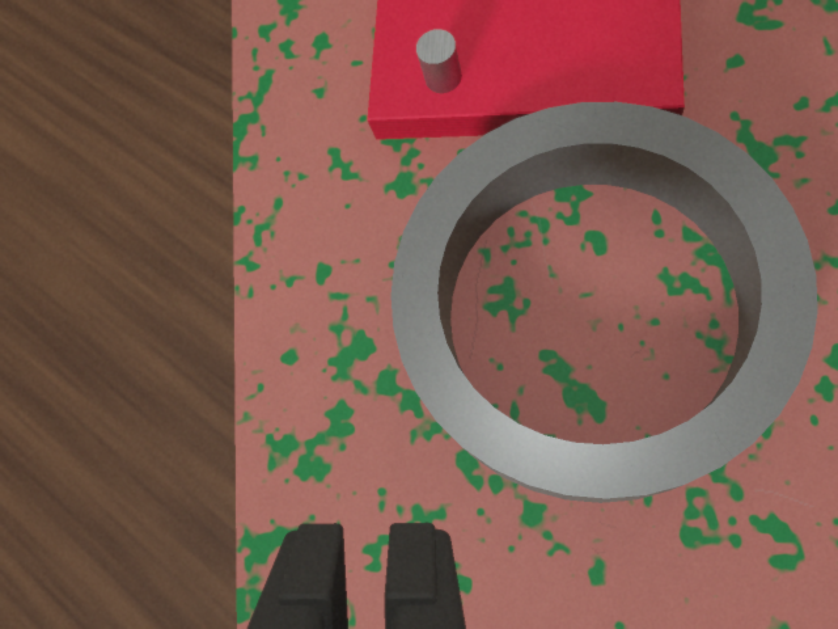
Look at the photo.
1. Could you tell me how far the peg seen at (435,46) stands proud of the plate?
About 1.5 cm
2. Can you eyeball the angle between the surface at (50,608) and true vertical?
About 90 deg
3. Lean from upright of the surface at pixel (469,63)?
About 90 deg
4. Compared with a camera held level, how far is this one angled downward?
About 71 deg
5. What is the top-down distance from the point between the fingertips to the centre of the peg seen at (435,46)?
About 13.4 cm
